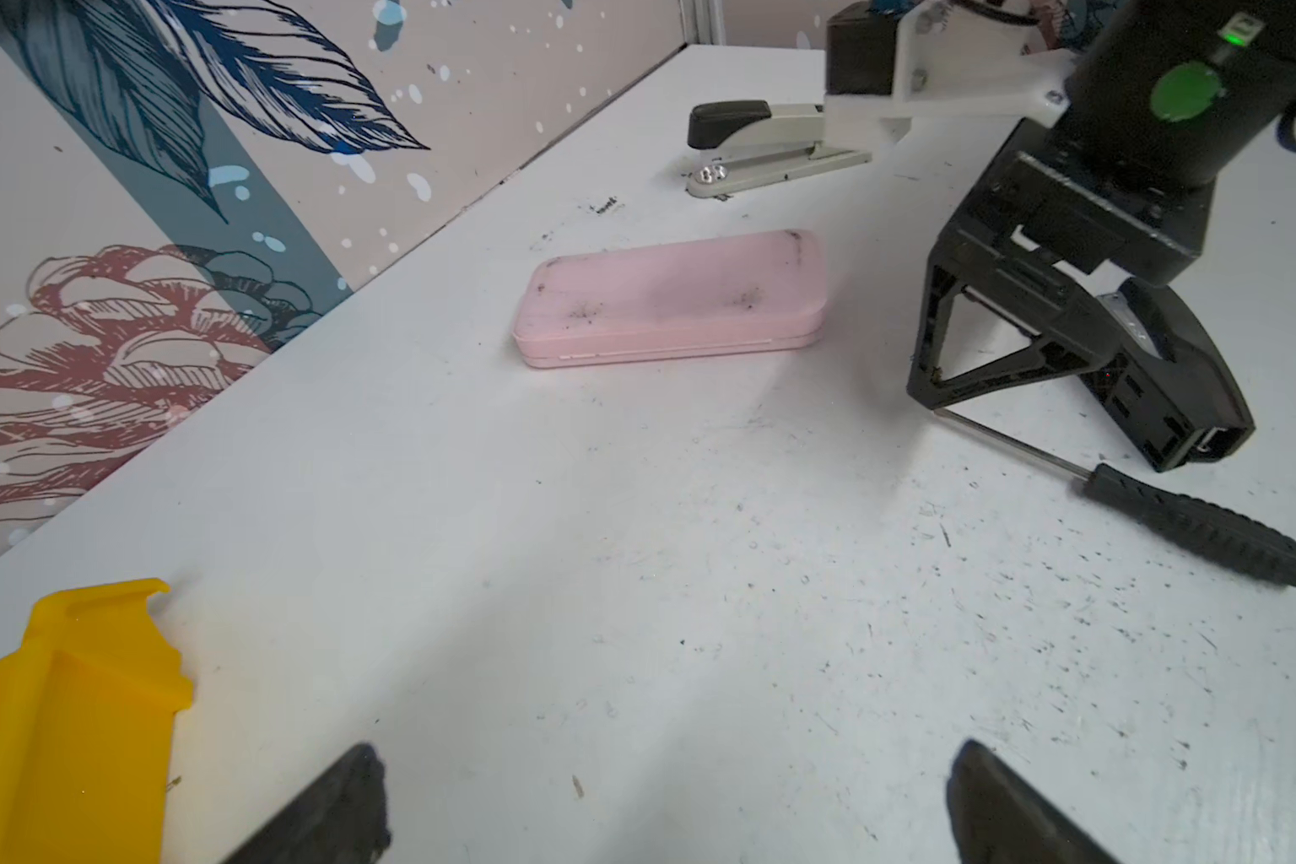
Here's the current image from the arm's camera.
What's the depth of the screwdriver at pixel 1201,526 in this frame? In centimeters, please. approx. 23.2 centimeters
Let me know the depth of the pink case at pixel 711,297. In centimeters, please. approx. 35.1 centimeters
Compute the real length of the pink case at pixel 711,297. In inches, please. approx. 7.8 inches
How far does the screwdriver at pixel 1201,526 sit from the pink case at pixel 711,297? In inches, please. approx. 9.9 inches
